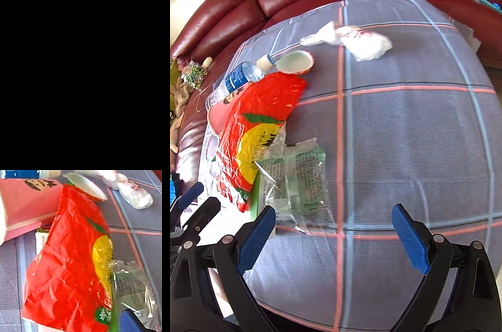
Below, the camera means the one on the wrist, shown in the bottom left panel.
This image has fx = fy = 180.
Of point (x=60, y=329) and point (x=36, y=182), is the latter farther from the camera? Return a boolean.
Answer:
True
Of point (x=157, y=234) and the red wrapper seen at (x=70, y=270), is the latter farther from the camera? Return a boolean.
Answer:
False
Of point (x=36, y=278) and point (x=121, y=202), is the latter farther from the camera? Return a boolean.
Answer:
True
Quick sanity check: point (x=53, y=248) more than 8.7cm out from the camera? Return a boolean.
Answer:
True
Determine whether point (x=43, y=254) is positioned at a distance of less than 7cm from the camera. Return a boolean.
Answer:
False
Measure the straight-line distance from point (x=121, y=202) to the red wrapper seen at (x=70, y=270).
Answer:
22.0cm
